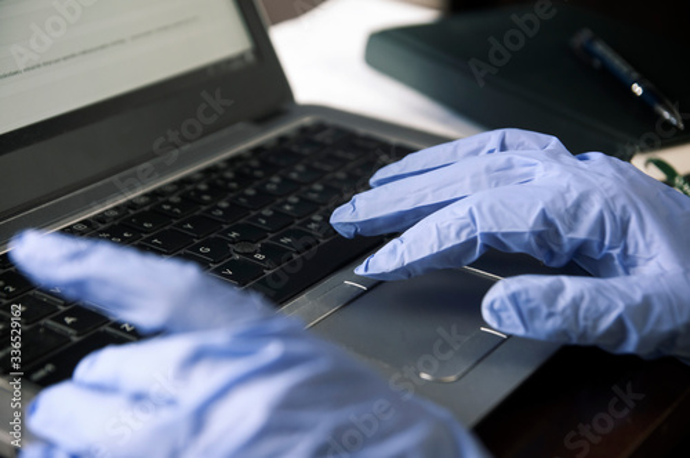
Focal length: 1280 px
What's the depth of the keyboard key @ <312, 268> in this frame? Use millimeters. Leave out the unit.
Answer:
690
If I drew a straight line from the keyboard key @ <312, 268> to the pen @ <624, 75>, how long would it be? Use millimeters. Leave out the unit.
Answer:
357
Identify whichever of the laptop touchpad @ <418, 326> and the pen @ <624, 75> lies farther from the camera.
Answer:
pen
